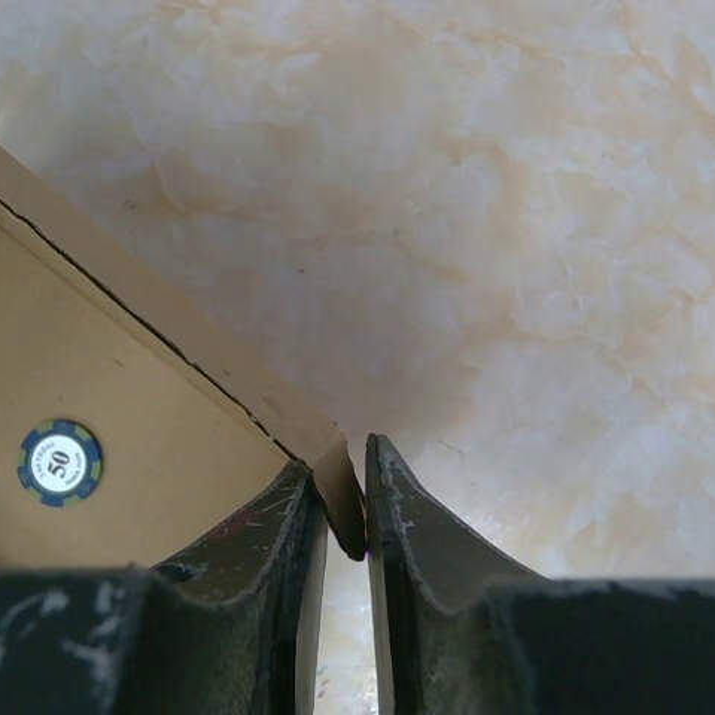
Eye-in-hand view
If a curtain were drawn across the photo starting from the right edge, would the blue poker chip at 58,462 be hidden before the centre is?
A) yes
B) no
B
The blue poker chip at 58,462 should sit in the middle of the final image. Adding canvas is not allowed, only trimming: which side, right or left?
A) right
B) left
A
